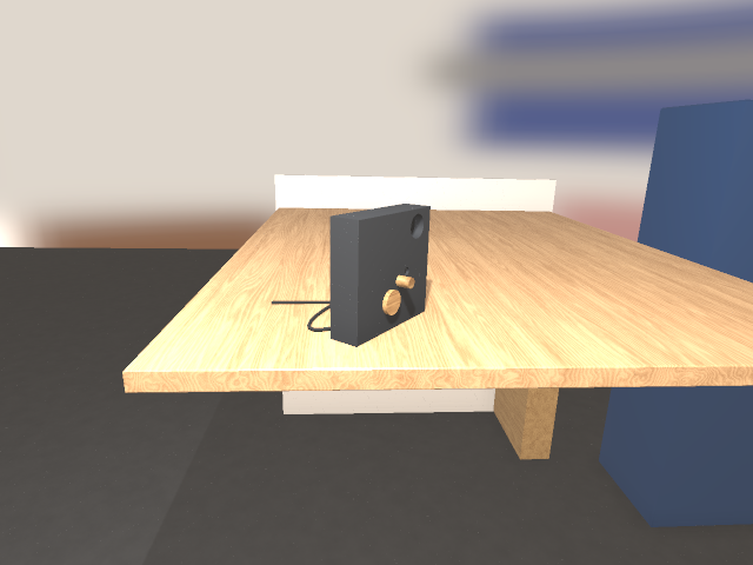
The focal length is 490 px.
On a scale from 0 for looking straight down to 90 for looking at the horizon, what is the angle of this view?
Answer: approx. 74°
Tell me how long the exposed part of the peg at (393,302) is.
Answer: approx. 0.007 meters
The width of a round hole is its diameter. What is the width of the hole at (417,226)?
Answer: approx. 0.036 meters
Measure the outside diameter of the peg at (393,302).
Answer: approx. 0.036 meters
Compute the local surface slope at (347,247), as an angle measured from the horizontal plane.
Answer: approx. 90°
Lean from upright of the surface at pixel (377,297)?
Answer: approx. 1°
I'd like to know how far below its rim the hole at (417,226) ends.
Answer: approx. 0.015 meters
